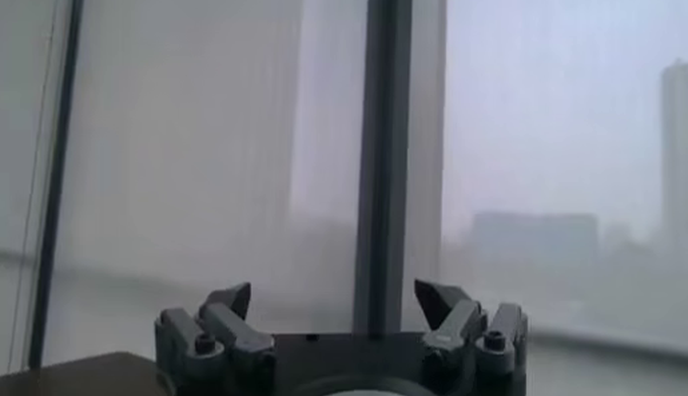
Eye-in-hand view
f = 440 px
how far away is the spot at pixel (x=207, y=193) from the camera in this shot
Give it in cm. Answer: 110.4 cm
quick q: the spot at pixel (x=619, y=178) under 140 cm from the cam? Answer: yes
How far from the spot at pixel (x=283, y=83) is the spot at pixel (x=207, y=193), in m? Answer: 0.337 m
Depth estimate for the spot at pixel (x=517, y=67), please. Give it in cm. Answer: 86.2 cm
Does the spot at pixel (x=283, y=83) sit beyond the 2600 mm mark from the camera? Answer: no
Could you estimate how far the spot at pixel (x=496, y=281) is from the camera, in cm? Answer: 83.6 cm
